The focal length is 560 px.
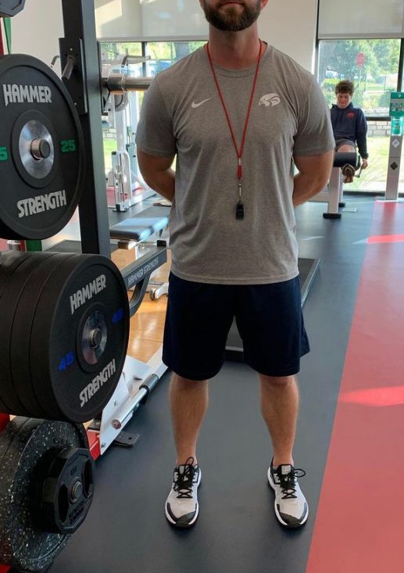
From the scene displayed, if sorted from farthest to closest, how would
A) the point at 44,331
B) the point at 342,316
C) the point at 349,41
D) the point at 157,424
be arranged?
the point at 349,41 > the point at 342,316 > the point at 157,424 > the point at 44,331

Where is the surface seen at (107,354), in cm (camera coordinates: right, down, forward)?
(-23, 17, 138)

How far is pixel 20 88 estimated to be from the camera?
1.14 m

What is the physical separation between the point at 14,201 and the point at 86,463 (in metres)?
0.71

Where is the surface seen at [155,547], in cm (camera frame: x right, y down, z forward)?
(-14, 77, 170)

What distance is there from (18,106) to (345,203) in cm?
570

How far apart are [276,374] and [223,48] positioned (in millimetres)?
938

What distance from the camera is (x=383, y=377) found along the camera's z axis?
106 inches

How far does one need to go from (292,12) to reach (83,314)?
6.08 metres

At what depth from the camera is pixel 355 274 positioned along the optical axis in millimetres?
4103

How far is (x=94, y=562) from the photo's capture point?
65.2 inches

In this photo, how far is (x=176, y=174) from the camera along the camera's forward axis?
1.66 m

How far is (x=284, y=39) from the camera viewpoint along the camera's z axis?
641 centimetres

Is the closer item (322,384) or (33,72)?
(33,72)

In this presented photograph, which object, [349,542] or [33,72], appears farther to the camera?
[349,542]

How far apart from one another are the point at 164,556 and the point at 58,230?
1.02 metres

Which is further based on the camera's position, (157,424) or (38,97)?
(157,424)

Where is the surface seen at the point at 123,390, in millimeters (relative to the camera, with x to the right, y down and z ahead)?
(-321, 425, 2325)

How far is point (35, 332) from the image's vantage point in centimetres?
112

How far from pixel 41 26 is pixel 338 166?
13.7 feet

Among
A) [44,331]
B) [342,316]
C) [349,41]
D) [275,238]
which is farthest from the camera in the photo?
[349,41]

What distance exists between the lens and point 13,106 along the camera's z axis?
3.69 feet

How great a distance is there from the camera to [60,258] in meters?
1.23
